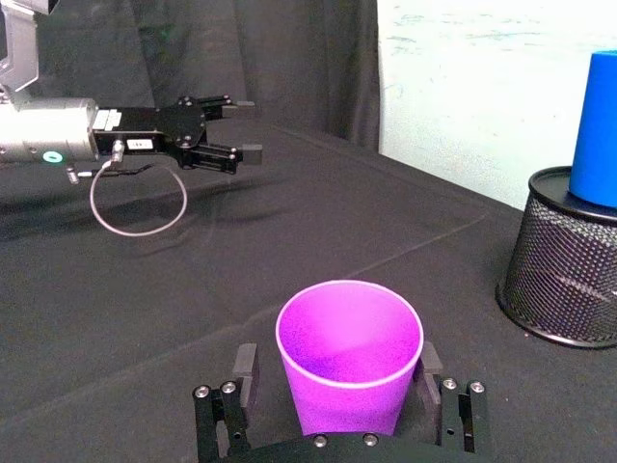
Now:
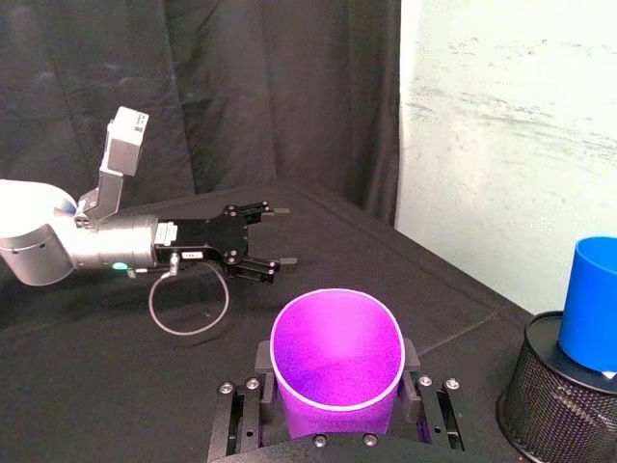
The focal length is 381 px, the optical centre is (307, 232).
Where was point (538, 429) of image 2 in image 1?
[547, 295]
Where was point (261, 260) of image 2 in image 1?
[221, 146]
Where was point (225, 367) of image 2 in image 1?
[185, 272]
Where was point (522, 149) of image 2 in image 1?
[509, 66]
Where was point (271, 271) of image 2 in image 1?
[232, 156]
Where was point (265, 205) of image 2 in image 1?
[226, 99]
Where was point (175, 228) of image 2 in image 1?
[119, 114]
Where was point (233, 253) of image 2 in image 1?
[188, 138]
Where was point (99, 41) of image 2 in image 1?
out of view
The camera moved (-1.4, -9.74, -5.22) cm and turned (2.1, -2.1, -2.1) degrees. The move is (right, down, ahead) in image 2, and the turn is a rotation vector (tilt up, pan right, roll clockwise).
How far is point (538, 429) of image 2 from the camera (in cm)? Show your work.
In image 1: (547, 295)
Lens distortion: small
With the camera's turn undone = (547, 295) rotated by (-2.1, 2.1, 2.1) degrees = (566, 320)
Disparity in y = 320 - 429 = -109 px
Pixels from centre = 320 - 232 = 88 px
Depth = (focal length * move down - pixels from centre * move ahead) / disparity = (381 * (-9.74) - 88 * (-5.22)) / (-109) = (-3710.94 - (-459.36)) / (-109) = -3251.58 / (-109) = 29.8 cm
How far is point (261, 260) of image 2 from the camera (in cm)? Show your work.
In image 1: (221, 146)
Lens distortion: small
With the camera's turn undone = (221, 146) rotated by (-2.1, 2.1, 2.1) degrees = (239, 158)
Disparity in y = 158 - 260 = -102 px
Pixels from centre = 158 - 232 = -74 px
Depth = (focal length * move down - pixels from centre * move ahead) / disparity = (381 * (-9.74) - (-74) * (-5.22)) / (-102) = (-3710.94 - 386.28) / (-102) = -4097.22 / (-102) = 40.2 cm
